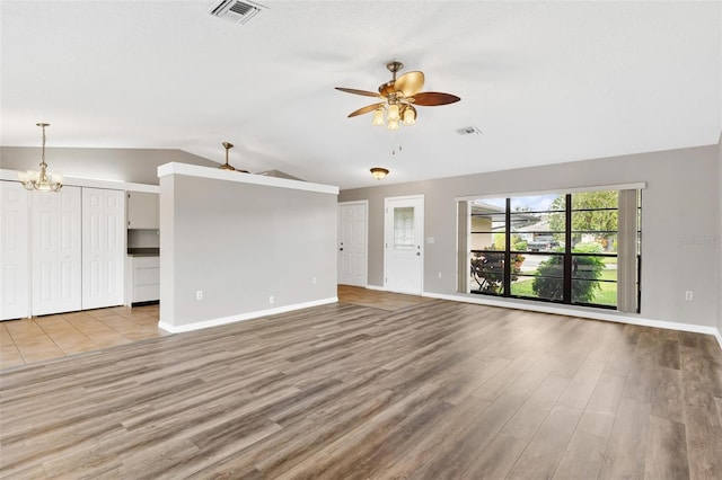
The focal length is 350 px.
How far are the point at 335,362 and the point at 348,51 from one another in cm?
290

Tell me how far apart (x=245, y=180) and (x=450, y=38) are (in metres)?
3.54

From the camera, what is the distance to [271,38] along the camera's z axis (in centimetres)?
286

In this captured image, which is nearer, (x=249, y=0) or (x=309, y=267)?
(x=249, y=0)

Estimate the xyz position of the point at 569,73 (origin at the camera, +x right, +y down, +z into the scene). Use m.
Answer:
(1.97, -1.57, 3.31)

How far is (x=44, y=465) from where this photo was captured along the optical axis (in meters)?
1.87

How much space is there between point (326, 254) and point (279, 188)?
1.54 m

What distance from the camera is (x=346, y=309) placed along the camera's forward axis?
6004 millimetres

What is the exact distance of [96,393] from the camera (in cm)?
275

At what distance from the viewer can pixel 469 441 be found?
2133mm

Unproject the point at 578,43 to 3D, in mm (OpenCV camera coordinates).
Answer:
(1754, -1590, 2830)

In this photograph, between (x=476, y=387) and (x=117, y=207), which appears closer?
(x=476, y=387)

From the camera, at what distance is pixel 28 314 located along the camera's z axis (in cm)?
521

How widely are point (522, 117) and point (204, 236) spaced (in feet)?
14.6

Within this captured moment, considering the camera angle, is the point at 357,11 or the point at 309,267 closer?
the point at 357,11

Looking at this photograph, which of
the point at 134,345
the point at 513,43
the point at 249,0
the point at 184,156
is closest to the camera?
the point at 249,0

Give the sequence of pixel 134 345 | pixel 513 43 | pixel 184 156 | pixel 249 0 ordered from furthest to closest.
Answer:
pixel 184 156 → pixel 134 345 → pixel 513 43 → pixel 249 0

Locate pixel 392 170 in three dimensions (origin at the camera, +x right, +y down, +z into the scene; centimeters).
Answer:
(62, -140, 705)

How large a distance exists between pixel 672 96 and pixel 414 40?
282cm

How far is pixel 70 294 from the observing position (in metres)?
5.60

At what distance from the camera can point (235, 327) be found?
478 cm

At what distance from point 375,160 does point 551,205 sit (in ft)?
10.8

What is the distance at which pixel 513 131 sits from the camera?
477 centimetres
